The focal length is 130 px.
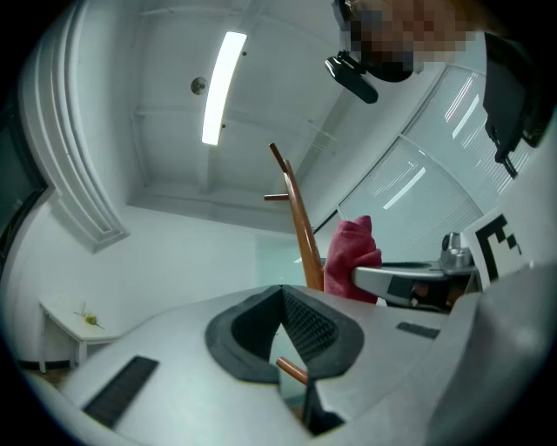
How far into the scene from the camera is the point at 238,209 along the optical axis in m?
2.345

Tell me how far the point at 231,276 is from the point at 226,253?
1.082 feet

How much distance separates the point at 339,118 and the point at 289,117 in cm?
87.1

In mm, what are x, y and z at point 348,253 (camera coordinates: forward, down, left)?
(147, 39, -86)

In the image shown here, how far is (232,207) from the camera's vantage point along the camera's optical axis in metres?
2.310

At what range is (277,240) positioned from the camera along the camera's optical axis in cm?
212.7

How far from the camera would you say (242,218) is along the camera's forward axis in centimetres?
226.3

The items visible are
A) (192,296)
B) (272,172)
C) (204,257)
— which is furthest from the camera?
(272,172)

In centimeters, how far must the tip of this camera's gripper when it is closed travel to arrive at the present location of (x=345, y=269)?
8.6

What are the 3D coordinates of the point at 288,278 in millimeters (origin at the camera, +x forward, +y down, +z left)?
(1801, 812, -141)

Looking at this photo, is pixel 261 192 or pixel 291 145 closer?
pixel 291 145

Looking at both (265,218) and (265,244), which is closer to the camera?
(265,244)

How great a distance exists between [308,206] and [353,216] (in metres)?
0.958

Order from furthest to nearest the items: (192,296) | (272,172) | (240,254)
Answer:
(272,172) > (240,254) > (192,296)

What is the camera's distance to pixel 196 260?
1475 mm

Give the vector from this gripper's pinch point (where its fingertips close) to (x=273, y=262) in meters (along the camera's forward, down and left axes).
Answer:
(1.759, 0.541, 0.081)

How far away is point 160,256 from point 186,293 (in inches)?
23.00

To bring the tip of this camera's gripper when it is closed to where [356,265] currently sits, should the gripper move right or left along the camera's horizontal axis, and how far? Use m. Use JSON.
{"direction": "right", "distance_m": 0.087}

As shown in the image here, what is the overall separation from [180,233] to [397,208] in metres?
2.546

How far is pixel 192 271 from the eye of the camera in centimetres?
138.5

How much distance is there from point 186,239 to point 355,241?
1973mm

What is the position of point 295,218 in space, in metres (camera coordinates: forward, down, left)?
(0.270, -0.008, -0.035)

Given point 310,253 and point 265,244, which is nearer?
point 310,253

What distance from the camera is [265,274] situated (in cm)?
171.7

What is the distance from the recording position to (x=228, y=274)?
1539mm

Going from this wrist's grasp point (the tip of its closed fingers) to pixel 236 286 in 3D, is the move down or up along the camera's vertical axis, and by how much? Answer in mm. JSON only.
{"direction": "down", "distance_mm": 744}

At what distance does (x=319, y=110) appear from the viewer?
1539 millimetres
